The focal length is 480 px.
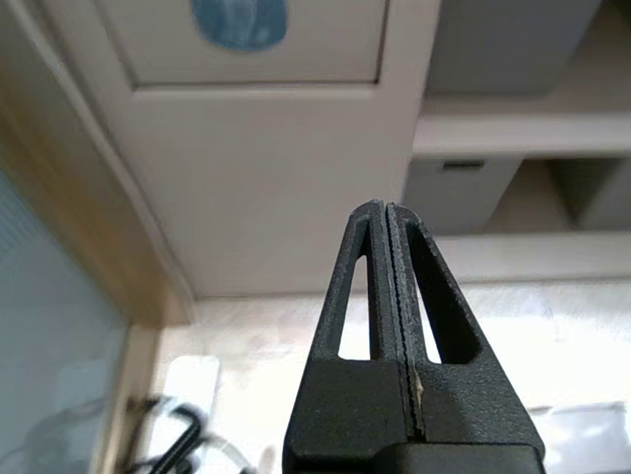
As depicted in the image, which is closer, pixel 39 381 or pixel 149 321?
pixel 39 381

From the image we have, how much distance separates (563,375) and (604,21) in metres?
0.692

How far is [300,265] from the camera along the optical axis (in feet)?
3.144

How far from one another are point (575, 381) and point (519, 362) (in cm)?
11.5

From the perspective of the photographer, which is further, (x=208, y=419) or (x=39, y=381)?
(x=208, y=419)

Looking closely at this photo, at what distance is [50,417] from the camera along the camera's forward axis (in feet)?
2.212

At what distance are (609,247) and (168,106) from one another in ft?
3.265

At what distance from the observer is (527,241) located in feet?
3.562

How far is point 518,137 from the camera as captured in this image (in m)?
0.711

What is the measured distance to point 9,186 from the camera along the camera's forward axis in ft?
1.928

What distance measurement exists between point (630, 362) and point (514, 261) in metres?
0.307

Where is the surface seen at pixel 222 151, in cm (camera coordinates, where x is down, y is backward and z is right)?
(-12.0, -68.7, -13.1)

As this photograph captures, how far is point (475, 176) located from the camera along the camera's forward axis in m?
0.899

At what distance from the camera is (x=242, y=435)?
35.28 inches

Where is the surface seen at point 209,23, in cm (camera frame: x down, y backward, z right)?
(-23.3, -53.1, -11.5)

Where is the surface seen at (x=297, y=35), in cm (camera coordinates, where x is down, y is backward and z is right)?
(-22.7, -54.3, -2.0)

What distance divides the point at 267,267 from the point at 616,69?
72.7cm

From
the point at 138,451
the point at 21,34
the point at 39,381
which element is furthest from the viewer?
the point at 138,451

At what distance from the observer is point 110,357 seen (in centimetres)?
86.3

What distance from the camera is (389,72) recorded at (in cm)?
56.8

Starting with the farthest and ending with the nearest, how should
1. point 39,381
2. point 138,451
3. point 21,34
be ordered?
point 138,451
point 39,381
point 21,34

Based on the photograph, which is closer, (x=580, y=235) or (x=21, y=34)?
(x=21, y=34)

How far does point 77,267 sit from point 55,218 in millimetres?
113
